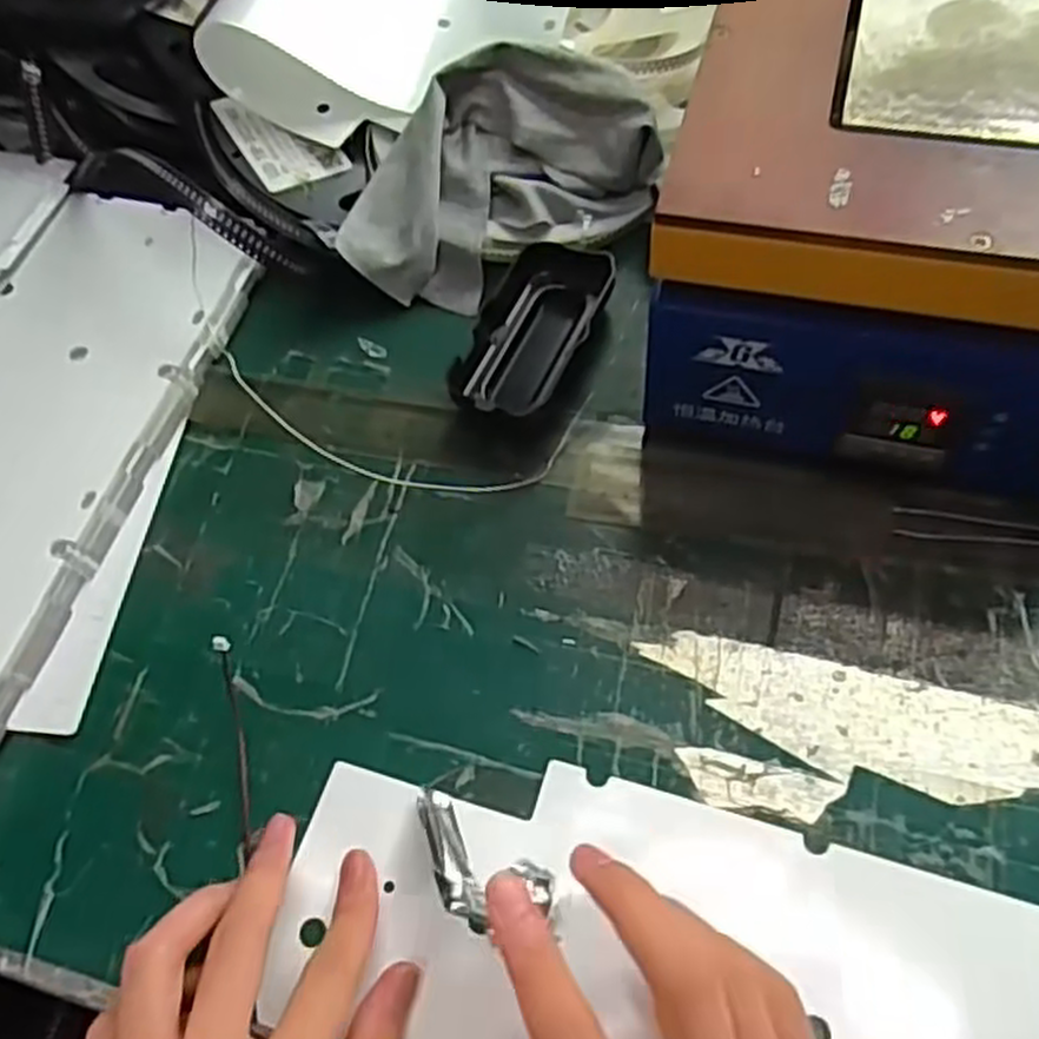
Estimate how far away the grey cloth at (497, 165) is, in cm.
47.0
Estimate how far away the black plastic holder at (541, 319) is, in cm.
45.0
